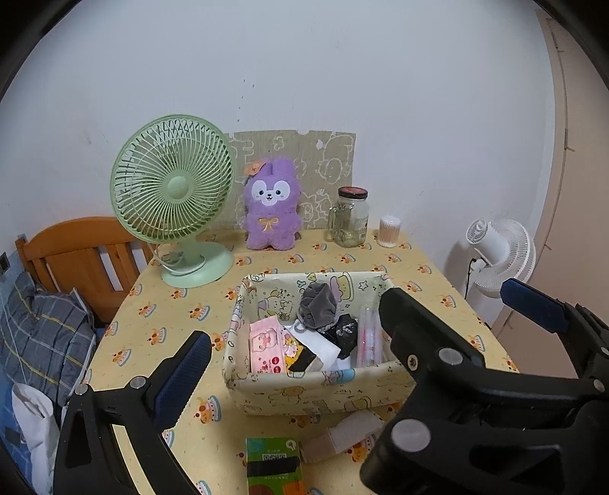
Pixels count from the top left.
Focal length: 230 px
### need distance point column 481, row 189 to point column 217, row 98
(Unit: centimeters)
Close to 91.4 centimeters.

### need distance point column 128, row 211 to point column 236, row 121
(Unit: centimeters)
Close to 36.1 centimeters.

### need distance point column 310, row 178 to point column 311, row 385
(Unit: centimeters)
Close to 53.2 centimeters.

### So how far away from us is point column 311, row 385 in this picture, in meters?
It's about 0.182 meters away.

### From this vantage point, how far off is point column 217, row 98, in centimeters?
That's 44.1 centimeters.

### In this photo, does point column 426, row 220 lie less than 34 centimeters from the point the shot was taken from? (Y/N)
N

